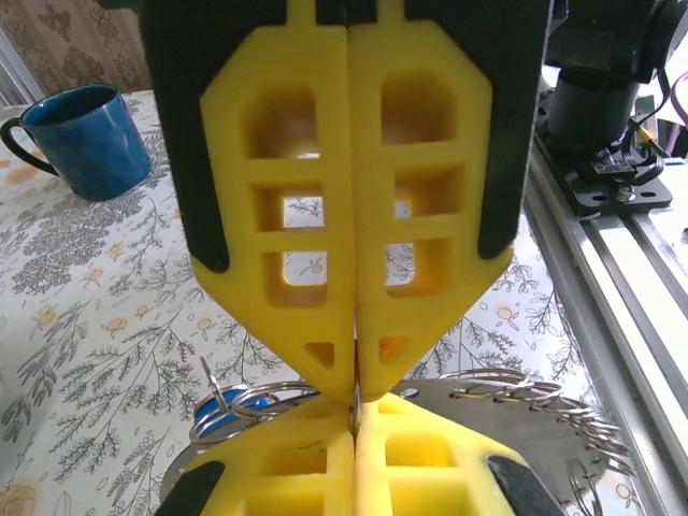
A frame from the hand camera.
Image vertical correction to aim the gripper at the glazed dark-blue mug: Up.
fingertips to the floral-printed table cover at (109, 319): 277 millimeters.
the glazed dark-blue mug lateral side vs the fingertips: Left.
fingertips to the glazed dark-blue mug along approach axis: 311 millimeters.
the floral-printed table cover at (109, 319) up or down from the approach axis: Down.
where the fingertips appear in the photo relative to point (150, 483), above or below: Above.
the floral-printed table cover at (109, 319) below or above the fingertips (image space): Above.
